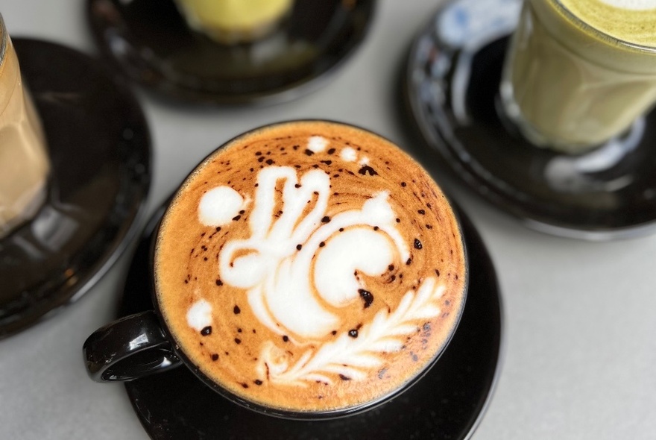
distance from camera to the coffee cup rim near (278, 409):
28.4 cm.
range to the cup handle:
28.8 cm.
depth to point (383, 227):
30.2 cm.
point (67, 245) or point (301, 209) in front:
Point (301, 209).
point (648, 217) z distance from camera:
37.3 cm.
